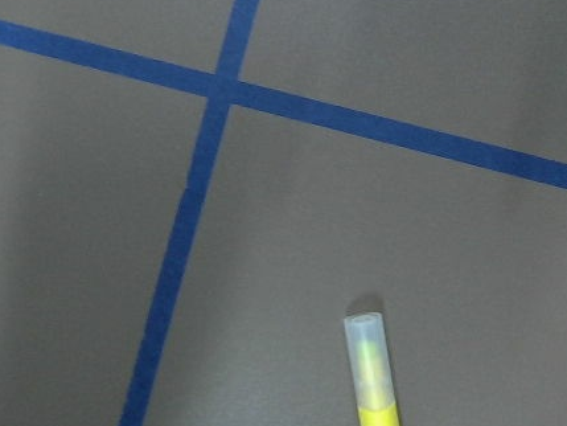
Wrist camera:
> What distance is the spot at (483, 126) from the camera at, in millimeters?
roughly 249 millimeters
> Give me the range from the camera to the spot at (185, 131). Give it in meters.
roughly 0.256 meters
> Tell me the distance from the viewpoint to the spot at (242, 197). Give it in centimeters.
roughly 25.7 centimeters
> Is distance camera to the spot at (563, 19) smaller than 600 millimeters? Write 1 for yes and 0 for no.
1
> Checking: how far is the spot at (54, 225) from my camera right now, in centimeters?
roughly 26.3 centimeters
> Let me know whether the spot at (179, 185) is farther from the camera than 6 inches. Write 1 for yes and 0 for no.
1
